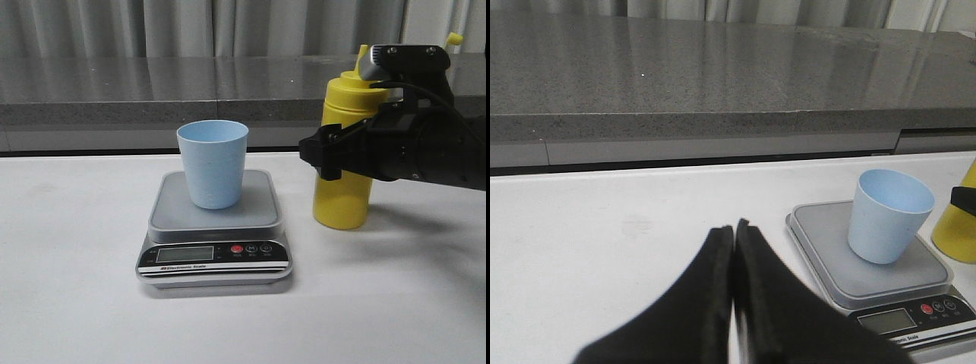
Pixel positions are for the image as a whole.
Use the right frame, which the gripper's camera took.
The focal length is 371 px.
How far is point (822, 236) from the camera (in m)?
0.438
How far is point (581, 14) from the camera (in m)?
1.005
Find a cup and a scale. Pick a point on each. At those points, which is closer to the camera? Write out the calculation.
Cup: pixel (889, 216), depth ≈ 36.0 cm
Scale: pixel (829, 246), depth ≈ 42.6 cm
Depths: 36.0 < 42.6
Answer: cup
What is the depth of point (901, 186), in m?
0.397
